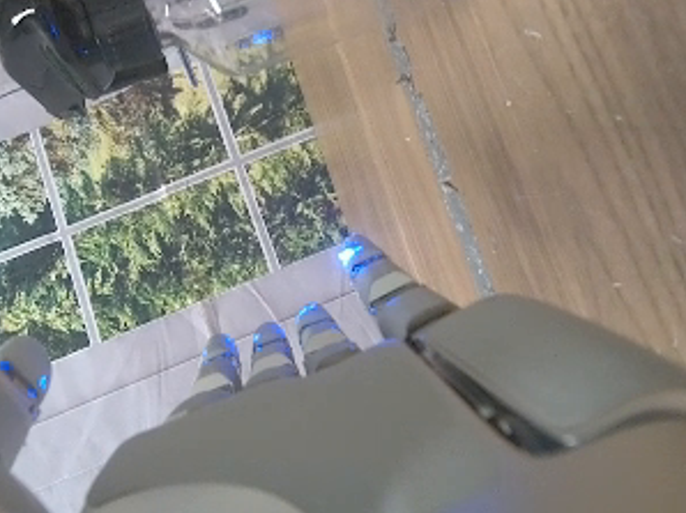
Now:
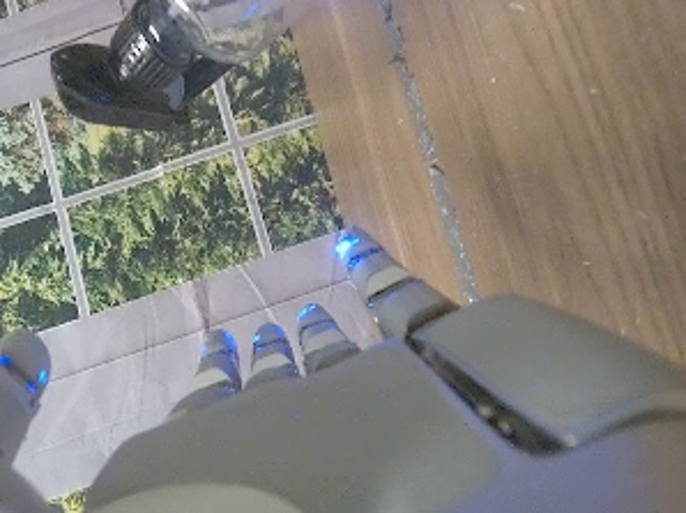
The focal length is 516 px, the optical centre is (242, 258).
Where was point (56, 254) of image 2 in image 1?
[63, 282]
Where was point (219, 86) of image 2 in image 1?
[217, 104]
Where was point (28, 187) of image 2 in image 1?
[32, 217]
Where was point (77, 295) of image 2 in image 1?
[86, 322]
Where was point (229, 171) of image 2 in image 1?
[232, 188]
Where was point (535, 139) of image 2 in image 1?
[556, 161]
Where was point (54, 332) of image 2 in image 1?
[65, 361]
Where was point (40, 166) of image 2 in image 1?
[42, 195]
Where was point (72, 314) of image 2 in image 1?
[83, 341]
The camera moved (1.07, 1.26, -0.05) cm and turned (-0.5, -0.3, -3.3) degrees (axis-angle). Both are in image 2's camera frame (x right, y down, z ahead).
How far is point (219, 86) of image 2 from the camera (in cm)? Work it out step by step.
In image 1: (217, 104)
Lens distortion: small, but non-square pixels can throw off triangulation
Depth ≈ 56.6 cm
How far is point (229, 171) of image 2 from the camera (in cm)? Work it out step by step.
In image 1: (232, 188)
Lens distortion: small, but non-square pixels can throw off triangulation
Depth ≈ 55.4 cm
